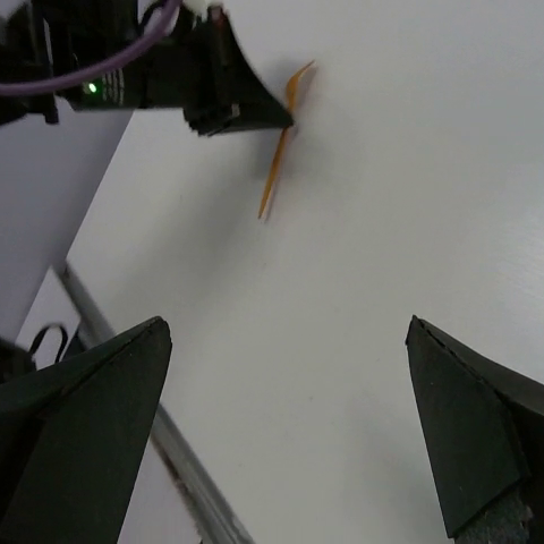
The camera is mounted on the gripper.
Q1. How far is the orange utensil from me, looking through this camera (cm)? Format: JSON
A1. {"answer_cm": 49.0}

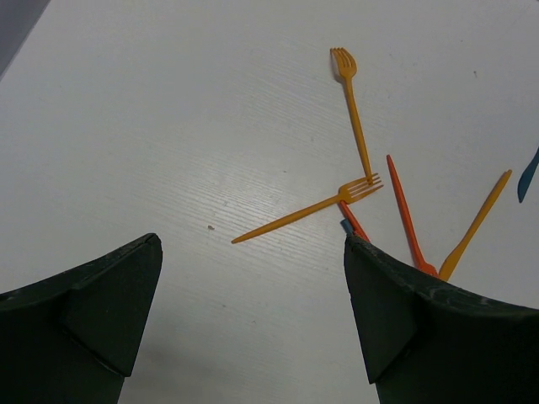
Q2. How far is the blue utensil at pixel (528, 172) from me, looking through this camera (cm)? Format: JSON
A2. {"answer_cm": 42.4}

